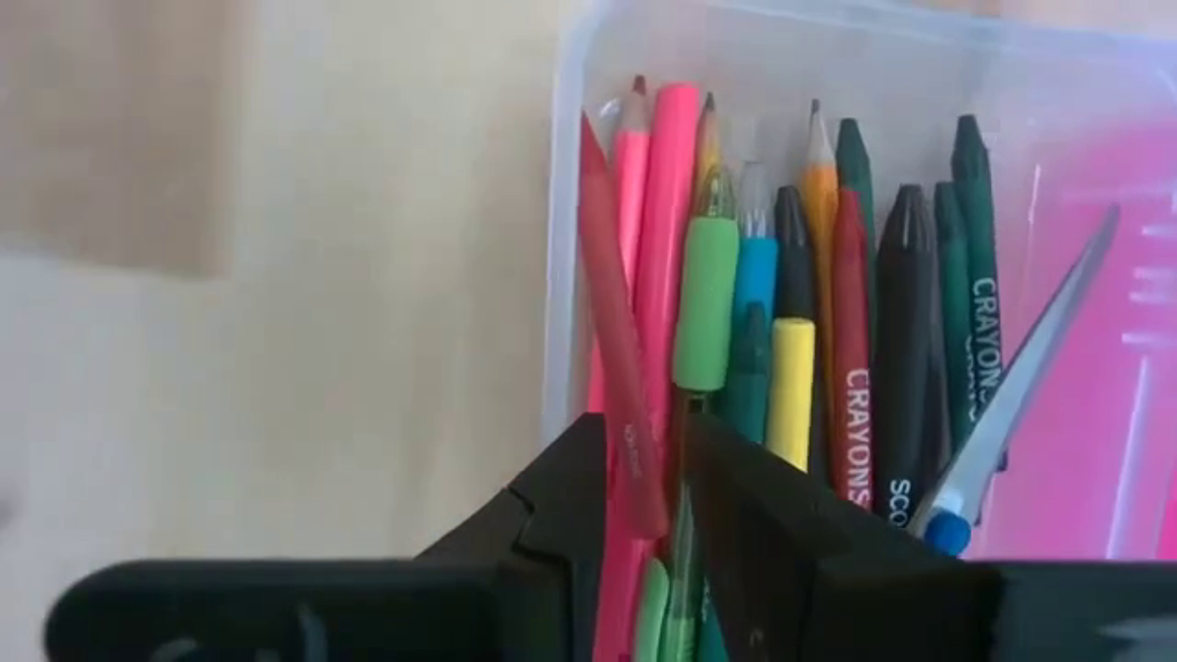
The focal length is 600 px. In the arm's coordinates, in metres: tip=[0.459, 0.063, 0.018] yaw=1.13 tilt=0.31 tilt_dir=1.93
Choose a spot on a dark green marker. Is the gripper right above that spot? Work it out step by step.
Dark green marker: pixel (970, 155)
Going straight down, the gripper lands at: (637, 424)
Offset right in the picture ≈ 0.082 m
Offset up in the picture ≈ 0.055 m
Picture right, in the arm's axes = (cos(yaw), sin(yaw)) = (cos(1.13), sin(1.13)) = (0.427, 0.904)
Picture up, in the arm's axes = (-sin(yaw), cos(yaw)) = (-0.904, 0.427)
Move = offset right × picture right + offset up × picture up = 0.082 × (0.427, 0.904) + 0.055 × (-0.904, 0.427) = (-0.015, 0.098) m
New position = tip + move = (0.459, 0.063) + (-0.015, 0.098) = (0.444, 0.161) m
Distance to move = √((-0.015)² + 0.098²) = 0.099 m
Lined up (within 0.02 m)? 0.099 ≥ 0.02, so no
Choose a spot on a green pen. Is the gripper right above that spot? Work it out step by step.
Green pen: pixel (949, 221)
Going straight down, the gripper lands at: (637, 424)
Offset right in the picture ≈ 0.074 m
Offset up in the picture ≈ 0.040 m
Picture right, in the arm's axes = (cos(yaw), sin(yaw)) = (cos(1.13), sin(1.13)) = (0.427, 0.904)
Picture up, in the arm's axes = (-sin(yaw), cos(yaw)) = (-0.904, 0.427)
Move = offset right × picture right + offset up × picture up = 0.074 × (0.427, 0.904) + 0.040 × (-0.904, 0.427) = (-0.005, 0.084) m
New position = tip + move = (0.459, 0.063) + (-0.005, 0.084) = (0.454, 0.147) m
Distance to move = √((-0.005)² + 0.084²) = 0.084 m
Lined up (within 0.02 m)? 0.084 ≥ 0.02, so no
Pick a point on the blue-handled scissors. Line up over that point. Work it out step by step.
Blue-handled scissors: pixel (959, 490)
Going straight down, the gripper lands at: (637, 424)
Offset right in the picture ≈ 0.069 m
Offset up in the picture ≈ -0.016 m
Picture right, in the arm's axes = (cos(yaw), sin(yaw)) = (cos(1.13), sin(1.13)) = (0.427, 0.904)
Picture up, in the arm's axes = (-sin(yaw), cos(yaw)) = (-0.904, 0.427)
Move = offset right × picture right + offset up × picture up = 0.069 × (0.427, 0.904) + (-0.016) × (-0.904, 0.427) = (0.044, 0.056) m
New position = tip + move = (0.459, 0.063) + (0.044, 0.056) = (0.503, 0.119) m
Distance to move = √(0.044² + 0.056²) = 0.071 m
Lined up to begin with (within 0.02 m)? 0.071 ≥ 0.02, so no
